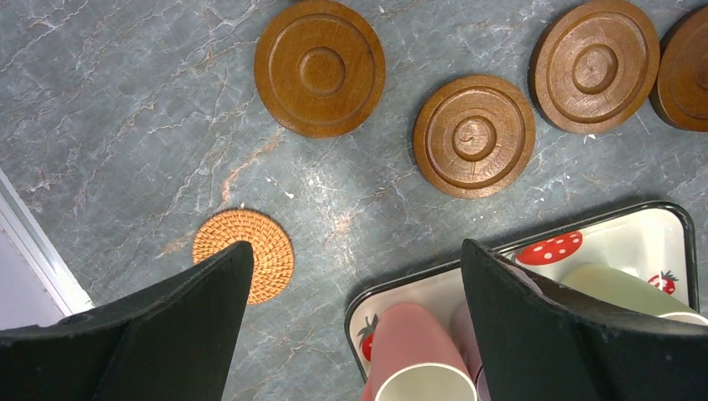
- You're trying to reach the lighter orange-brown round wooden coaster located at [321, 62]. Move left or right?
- Left.
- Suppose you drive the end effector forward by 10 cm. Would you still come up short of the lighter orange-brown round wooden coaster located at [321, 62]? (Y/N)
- Y.
